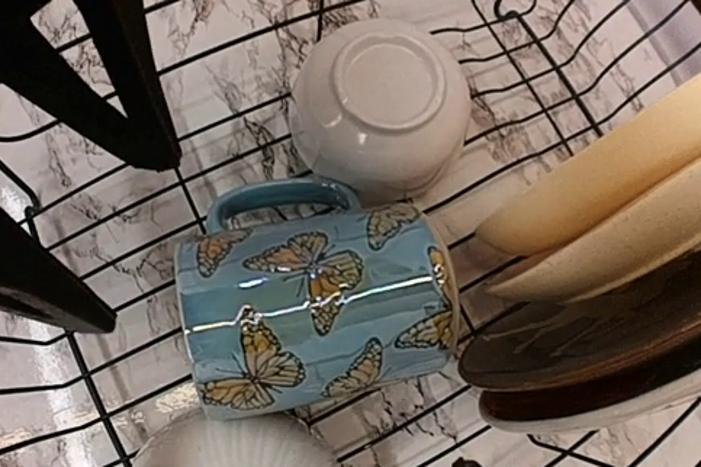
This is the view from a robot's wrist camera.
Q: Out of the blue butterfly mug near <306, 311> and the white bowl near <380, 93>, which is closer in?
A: It looks like the blue butterfly mug is nearer.
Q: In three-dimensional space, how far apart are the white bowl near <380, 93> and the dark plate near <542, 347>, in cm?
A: Around 14.7 cm, point to point.
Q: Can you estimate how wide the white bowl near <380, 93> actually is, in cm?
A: 9.8 cm wide.
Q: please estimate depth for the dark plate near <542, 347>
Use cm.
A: The depth is 18.7 cm.
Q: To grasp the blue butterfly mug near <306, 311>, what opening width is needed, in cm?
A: The blue butterfly mug near <306, 311>: about 11.1 cm.
